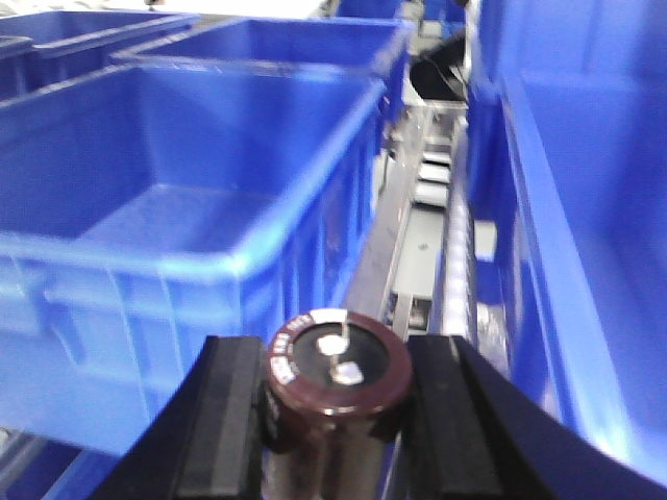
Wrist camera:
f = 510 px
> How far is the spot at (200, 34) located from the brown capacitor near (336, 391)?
It comes to 827 millimetres.
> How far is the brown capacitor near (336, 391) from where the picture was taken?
Somewhere near 89 millimetres.
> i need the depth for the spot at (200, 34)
Approximately 816 millimetres.
